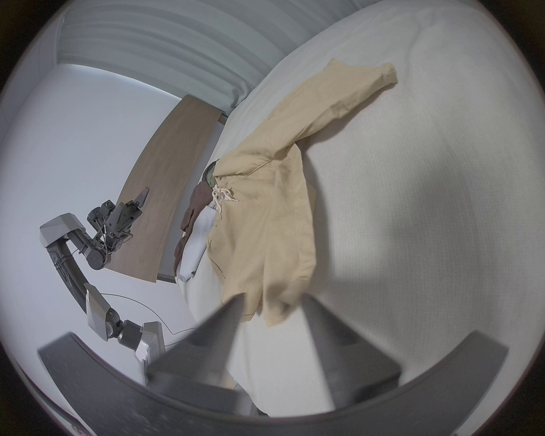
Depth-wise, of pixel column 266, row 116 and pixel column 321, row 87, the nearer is pixel column 321, row 87.
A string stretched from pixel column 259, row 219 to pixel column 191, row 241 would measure 375 millimeters.
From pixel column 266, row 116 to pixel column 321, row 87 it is 230 millimeters.
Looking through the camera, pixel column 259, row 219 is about 198 millimeters away.
